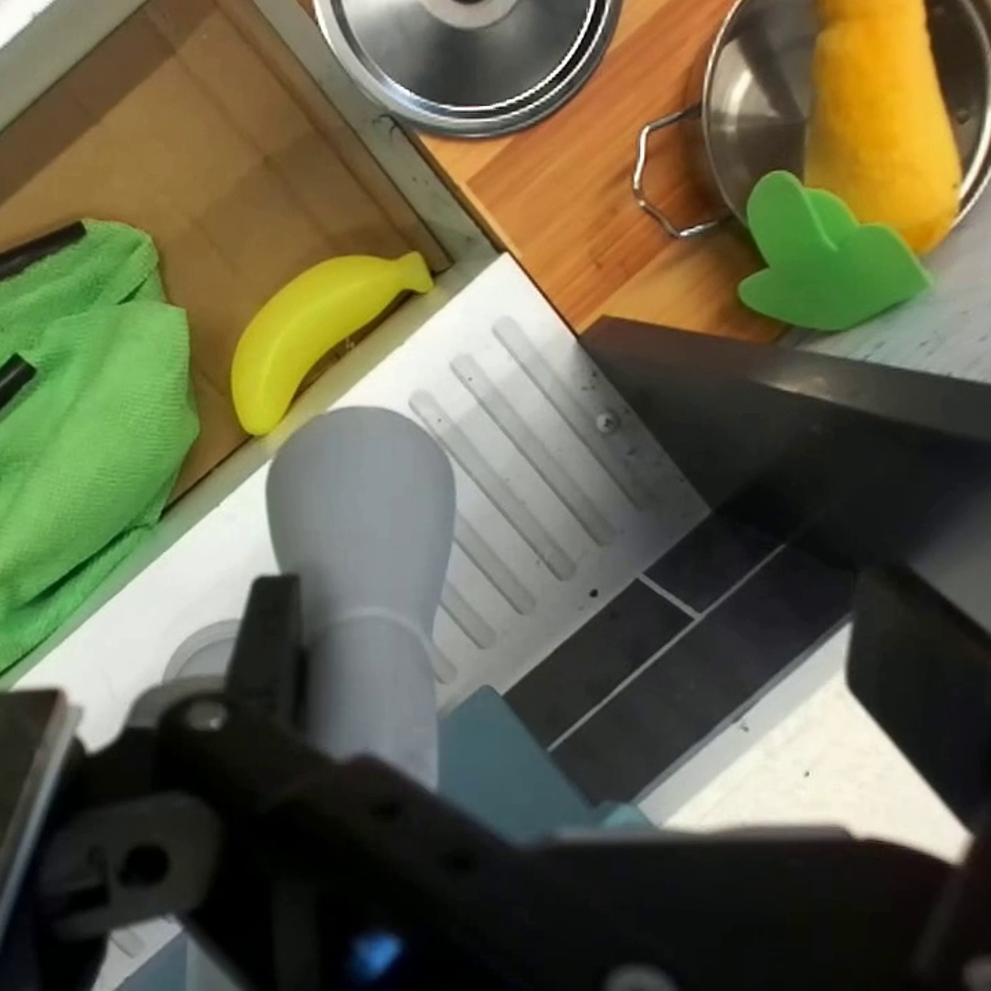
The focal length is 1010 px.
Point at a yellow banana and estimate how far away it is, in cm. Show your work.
Location: (317, 331)
Edge pixels: (231, 400), (391, 257)
Span in pixels = √((391 - 231)² + (400 - 257)²) = 215 px
Physical span ≈ 8.6 cm
Distance = focal length · physical span / span in pixels = 1010 · 8.6 / 215 = 40.4 cm
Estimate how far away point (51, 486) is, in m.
0.38
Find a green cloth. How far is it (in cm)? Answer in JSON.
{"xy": [41, 454], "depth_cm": 37.6}
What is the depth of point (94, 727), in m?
0.35
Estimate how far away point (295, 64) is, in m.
0.39
